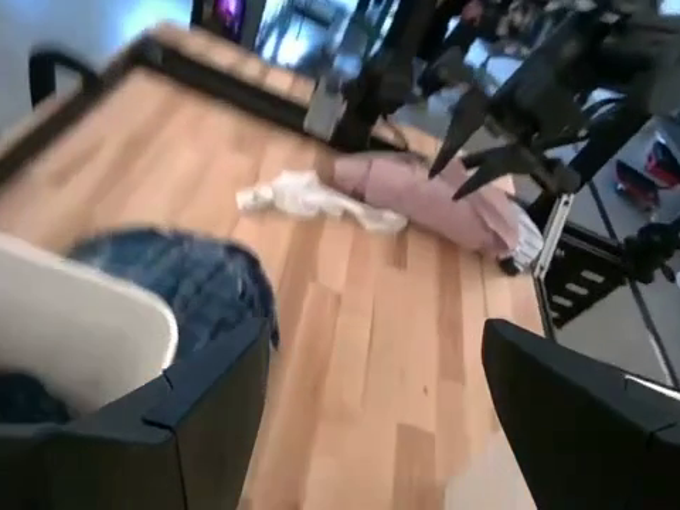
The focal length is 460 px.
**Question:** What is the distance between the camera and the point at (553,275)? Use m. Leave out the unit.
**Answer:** 0.901

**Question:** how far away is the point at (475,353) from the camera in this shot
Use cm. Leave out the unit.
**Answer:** 60.7

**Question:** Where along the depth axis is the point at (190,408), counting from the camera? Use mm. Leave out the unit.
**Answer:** 63

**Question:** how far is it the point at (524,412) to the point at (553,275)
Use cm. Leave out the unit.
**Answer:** 90.2

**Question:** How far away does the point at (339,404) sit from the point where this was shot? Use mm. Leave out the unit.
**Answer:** 483

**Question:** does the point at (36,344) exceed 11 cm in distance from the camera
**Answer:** yes

